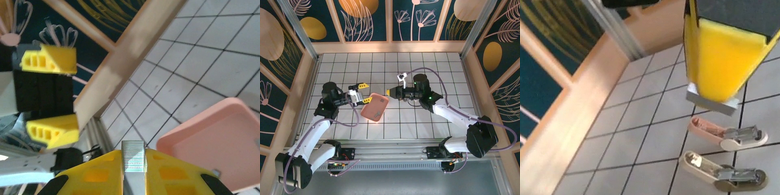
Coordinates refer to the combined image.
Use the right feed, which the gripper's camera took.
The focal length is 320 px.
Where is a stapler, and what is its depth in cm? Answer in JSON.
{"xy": [727, 137], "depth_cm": 46.2}
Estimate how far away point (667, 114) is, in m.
0.638
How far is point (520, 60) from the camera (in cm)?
67.4
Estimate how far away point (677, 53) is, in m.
0.815
